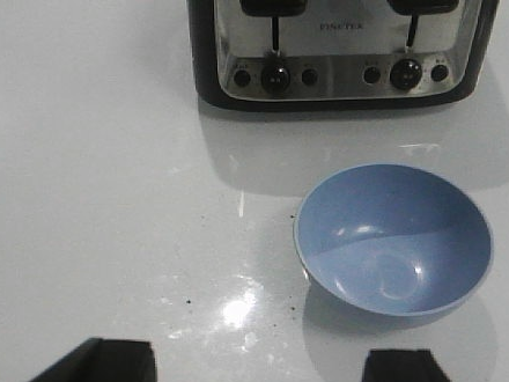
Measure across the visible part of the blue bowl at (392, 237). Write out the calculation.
Real size ≈ 13.2 cm
Opposite edges: (295, 240), (491, 240)
Apparent size = 491 − 295 = 196 px
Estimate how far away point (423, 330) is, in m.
0.408
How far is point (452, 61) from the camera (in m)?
0.499
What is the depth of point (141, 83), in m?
0.589
